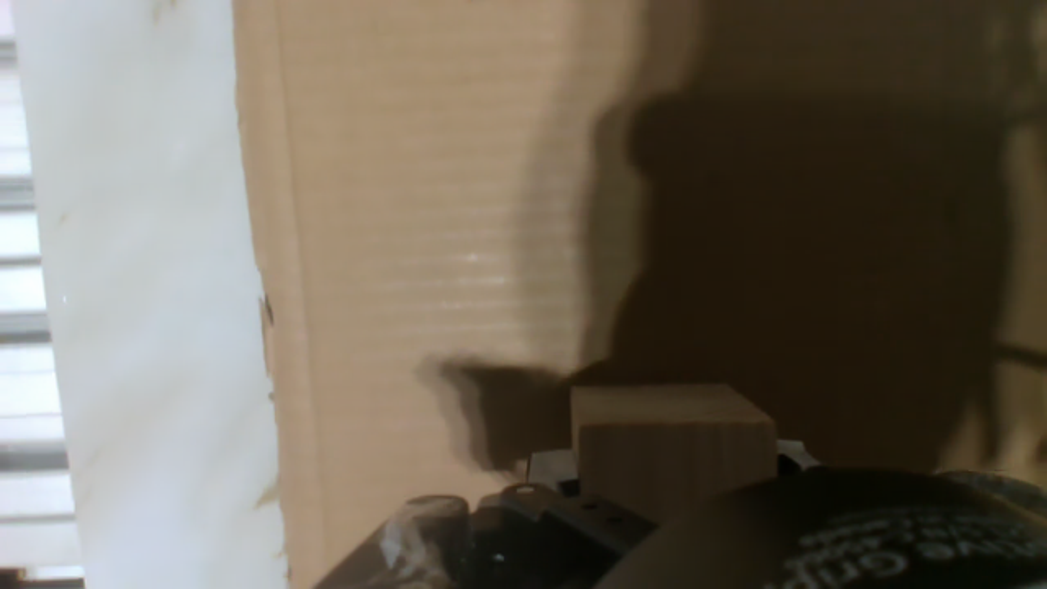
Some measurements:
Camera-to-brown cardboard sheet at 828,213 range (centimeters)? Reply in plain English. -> That's 24.3 cm.
